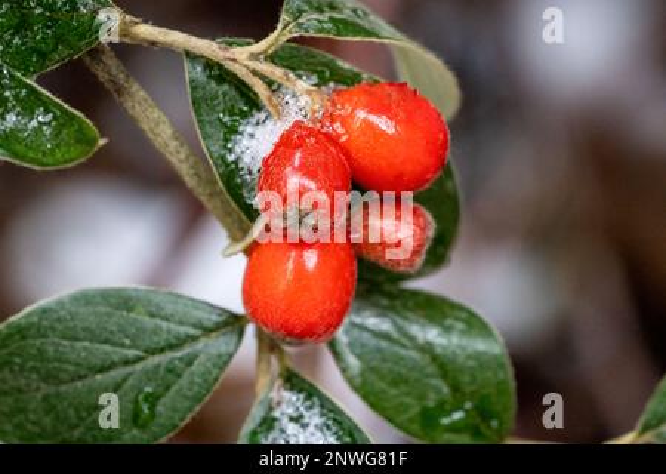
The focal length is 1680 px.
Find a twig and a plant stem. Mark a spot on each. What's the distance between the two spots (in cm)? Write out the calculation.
Twig: at (166, 139), depth ≈ 10.8 cm
Plant stem: at (225, 58), depth ≈ 10.2 cm
Offset in the image plane ≈ 0.6 cm
Depth offset = 10.8 - 10.2 = 0.6 cm
Total distance = √(offset in the image plane² + depth offset²) = √(0.6² + 0.6²) = 0.8 cm
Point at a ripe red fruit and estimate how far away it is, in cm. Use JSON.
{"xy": [388, 135], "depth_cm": 9.7}
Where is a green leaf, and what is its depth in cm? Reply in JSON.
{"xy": [247, 111], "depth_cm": 10.6}
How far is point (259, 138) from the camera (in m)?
0.104
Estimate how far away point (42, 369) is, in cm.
11.3
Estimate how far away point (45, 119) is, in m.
0.099
